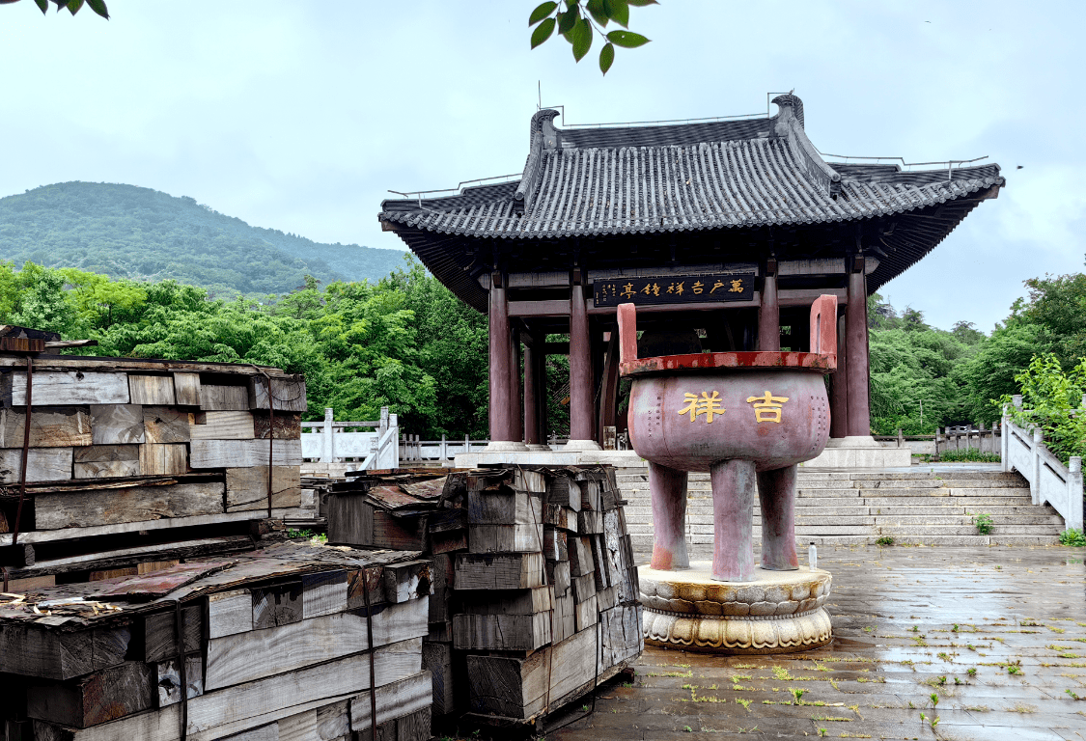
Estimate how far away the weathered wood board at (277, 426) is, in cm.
356.4
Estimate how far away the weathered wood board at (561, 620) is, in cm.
353.9
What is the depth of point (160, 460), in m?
3.121
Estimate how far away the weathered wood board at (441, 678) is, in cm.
328.5
